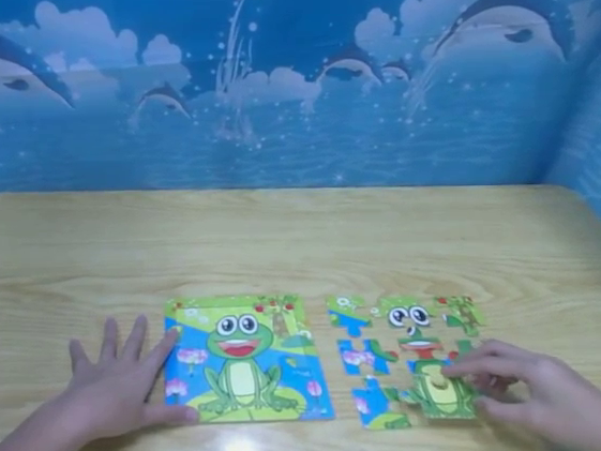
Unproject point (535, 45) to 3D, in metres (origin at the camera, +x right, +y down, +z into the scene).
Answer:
(0.266, -0.234, 0.671)

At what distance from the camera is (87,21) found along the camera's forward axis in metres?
0.521

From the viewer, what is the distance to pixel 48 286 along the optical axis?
1.740ft

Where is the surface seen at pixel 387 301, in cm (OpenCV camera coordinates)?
(8.9, 9.1, 59.3)

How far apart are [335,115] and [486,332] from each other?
321 mm

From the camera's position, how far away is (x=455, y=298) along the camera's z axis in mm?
614

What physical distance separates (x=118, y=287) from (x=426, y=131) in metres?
0.455

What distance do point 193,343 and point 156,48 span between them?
0.363 meters

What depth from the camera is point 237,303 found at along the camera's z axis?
55.4cm

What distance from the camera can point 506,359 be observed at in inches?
18.50

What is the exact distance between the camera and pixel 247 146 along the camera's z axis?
670mm

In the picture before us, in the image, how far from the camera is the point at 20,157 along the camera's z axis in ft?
2.012

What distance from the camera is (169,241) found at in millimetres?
613

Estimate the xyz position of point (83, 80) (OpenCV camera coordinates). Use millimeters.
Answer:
(-253, -191, 558)

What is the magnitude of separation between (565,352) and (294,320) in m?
0.258

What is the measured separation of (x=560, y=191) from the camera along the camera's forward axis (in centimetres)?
82.2

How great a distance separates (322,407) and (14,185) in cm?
50.2

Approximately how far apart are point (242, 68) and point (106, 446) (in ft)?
1.504
